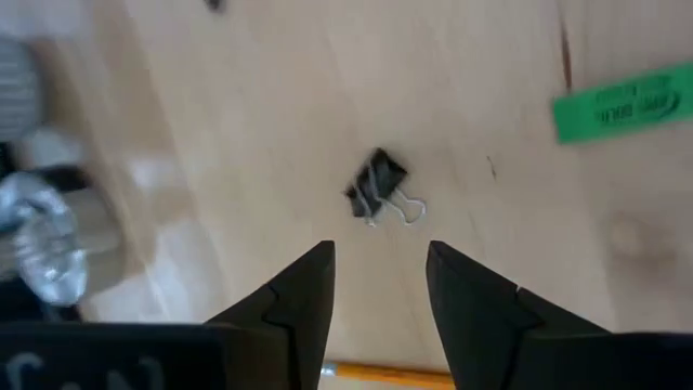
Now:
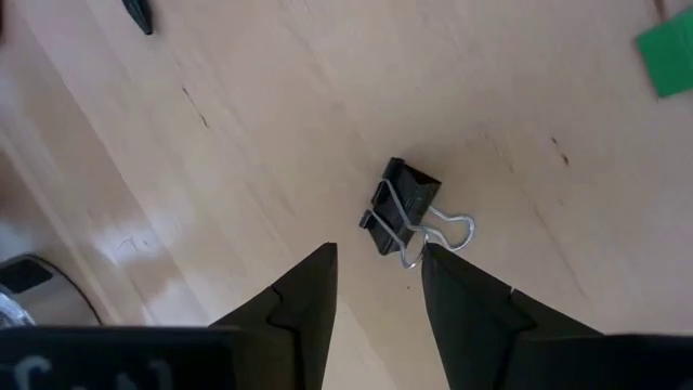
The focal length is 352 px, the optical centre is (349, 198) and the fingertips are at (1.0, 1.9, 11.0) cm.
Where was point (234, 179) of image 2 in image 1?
[254, 138]
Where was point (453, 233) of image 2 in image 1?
[409, 211]
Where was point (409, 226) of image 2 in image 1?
[378, 200]
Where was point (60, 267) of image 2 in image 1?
[95, 179]
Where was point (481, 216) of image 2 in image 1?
[432, 203]
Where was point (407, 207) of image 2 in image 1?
[380, 185]
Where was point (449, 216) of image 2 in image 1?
[409, 198]
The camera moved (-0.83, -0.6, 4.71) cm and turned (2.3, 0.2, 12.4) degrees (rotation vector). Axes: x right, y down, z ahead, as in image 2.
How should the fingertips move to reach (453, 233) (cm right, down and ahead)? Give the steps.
Match in image 1: (409, 211)
Lens distortion: small
Without the rotation = (409, 211) rotated by (-2.3, -0.2, -12.4) degrees = (411, 212)
Shift in x = 411 - 453 = -42 px
Pixels from centre = 411 - 349 = 62 px
Depth = (focal length * move right - pixels from centre * move ahead) / shift = (352 * (-0.83) - 62 * 4.71) / (-42) = (-292.16 - 292.02) / (-42) = -584.18 / (-42) = 13.9 cm
Right of the camera = (x - centre x) * depth / focal length = (453 - 349) * 13.9 / 352 = 4.1 cm
Down from the camera = (y - centre y) * depth / focal length = (233 - 198) * 13.9 / 352 = 1.4 cm
From the fingertips = (right, down, depth) - fingertips = (4.1, 1.4, 13.9) - (1.0, 1.9, 11.0) = (3.1, -0.5, 2.9) cm
Between the fingers? no
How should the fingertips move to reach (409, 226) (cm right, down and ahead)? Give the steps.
Match in image 1: (378, 200)
Lens distortion: small
Without the rotation = (378, 200) rotated by (-2.3, -0.2, -12.4) degrees = (378, 208)
Shift in x = 378 - 409 = -31 px
Pixels from centre = 378 - 349 = 29 px
Depth = (focal length * move right - pixels from centre * move ahead) / shift = (352 * (-0.83) - 29 * 4.71) / (-31) = (-292.16 - 136.59) / (-31) = -428.75 / (-31) = 13.8 cm
Right of the camera = (x - centre x) * depth / focal length = (409 - 349) * 13.8 / 352 = 2.4 cm
Down from the camera = (y - centre y) * depth / focal length = (226 - 198) * 13.8 / 352 = 1.1 cm
From the fingertips = (right, down, depth) - fingertips = (2.4, 1.1, 13.8) - (1.0, 1.9, 11.0) = (1.4, -0.8, 2.8) cm
Between the fingers? no
